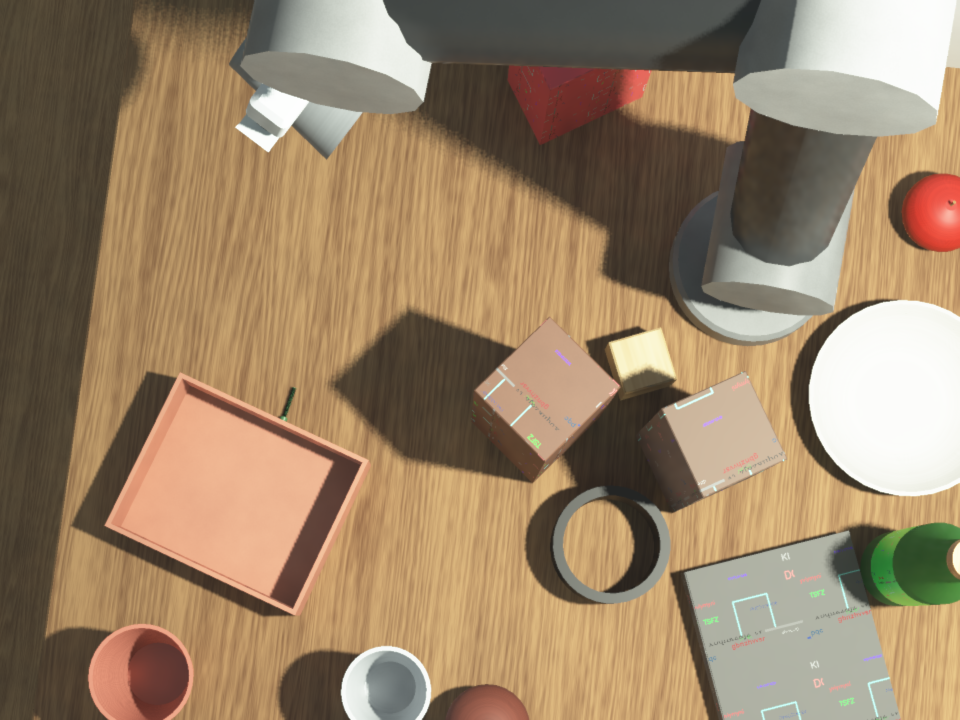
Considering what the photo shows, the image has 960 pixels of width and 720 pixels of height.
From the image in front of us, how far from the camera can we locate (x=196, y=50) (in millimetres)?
1595

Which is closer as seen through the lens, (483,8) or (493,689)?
(483,8)

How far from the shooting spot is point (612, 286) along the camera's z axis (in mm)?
1572

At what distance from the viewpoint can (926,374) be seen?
156.2cm

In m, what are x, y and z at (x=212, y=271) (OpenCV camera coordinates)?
(-0.218, -0.072, 1.569)

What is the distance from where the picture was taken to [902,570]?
140.4 cm

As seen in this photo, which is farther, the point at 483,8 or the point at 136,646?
the point at 136,646

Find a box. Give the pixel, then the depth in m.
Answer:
(710, 442), 1.359 m

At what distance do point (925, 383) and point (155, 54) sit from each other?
27.09 inches

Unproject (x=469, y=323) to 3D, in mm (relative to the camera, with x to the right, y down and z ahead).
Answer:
(-9, -30, 1567)

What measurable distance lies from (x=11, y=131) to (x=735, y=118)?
44.23 inches

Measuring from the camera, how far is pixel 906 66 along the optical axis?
0.876 metres

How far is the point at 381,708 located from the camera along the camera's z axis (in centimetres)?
151.9

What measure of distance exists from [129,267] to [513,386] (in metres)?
0.391

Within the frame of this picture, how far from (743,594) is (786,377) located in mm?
183

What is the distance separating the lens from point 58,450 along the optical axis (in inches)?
91.78

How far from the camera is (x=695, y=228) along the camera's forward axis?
154.4cm

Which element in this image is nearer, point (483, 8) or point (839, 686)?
point (483, 8)
